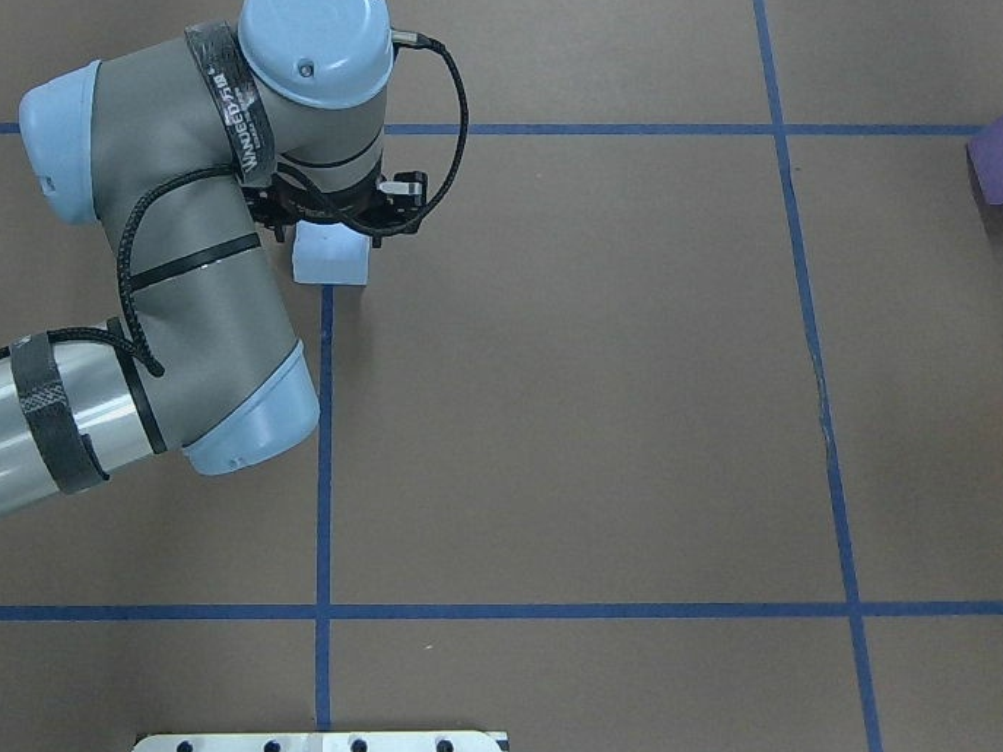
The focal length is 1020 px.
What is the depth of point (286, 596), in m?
0.763
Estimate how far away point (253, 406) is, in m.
0.511
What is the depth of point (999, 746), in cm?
73.3
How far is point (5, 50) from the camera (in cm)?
92.7
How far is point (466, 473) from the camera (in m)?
0.793
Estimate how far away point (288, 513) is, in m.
0.783
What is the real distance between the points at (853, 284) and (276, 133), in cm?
57.0
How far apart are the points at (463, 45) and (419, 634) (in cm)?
50.4
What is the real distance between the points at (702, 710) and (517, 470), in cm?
21.1
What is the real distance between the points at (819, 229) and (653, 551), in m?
0.311
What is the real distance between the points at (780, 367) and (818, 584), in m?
0.167
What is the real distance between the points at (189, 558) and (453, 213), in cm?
35.2
